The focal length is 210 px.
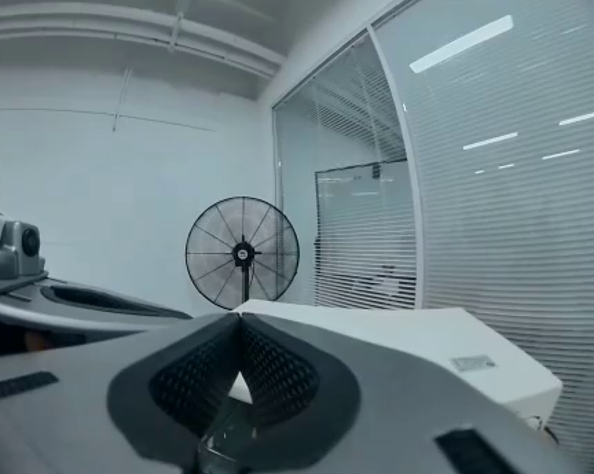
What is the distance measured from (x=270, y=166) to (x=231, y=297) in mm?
1145

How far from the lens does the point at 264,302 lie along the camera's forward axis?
0.419 metres

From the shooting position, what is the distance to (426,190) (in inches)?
33.38

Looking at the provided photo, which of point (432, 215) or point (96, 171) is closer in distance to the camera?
point (432, 215)

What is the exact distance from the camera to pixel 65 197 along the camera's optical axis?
86.9 centimetres

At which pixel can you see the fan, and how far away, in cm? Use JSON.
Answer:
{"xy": [241, 254], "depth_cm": 138.6}

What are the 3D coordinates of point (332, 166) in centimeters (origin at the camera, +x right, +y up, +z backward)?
(23.5, 44.1, -129.4)

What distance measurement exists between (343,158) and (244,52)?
1352 millimetres

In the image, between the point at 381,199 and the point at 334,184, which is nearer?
the point at 381,199

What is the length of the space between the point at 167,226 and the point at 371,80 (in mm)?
1709

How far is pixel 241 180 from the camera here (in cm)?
179.0

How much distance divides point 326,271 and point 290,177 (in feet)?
2.544

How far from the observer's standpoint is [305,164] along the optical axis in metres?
1.477

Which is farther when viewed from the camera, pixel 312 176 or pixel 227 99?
pixel 227 99

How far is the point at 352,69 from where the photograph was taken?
106.2 centimetres

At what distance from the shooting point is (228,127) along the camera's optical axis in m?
1.717

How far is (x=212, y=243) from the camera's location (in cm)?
131.1

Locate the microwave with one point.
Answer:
(424,348)

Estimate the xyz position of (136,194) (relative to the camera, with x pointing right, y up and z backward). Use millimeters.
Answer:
(-1198, 306, -1229)
